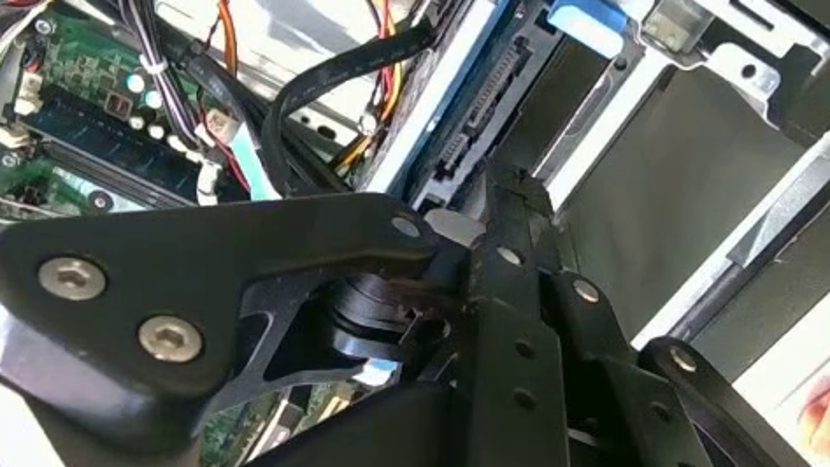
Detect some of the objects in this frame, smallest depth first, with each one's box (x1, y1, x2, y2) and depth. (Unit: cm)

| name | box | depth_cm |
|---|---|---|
| black cable bundle | [260, 26, 433, 195] | 19.9 |
| green circuit board | [40, 12, 198, 119] | 30.1 |

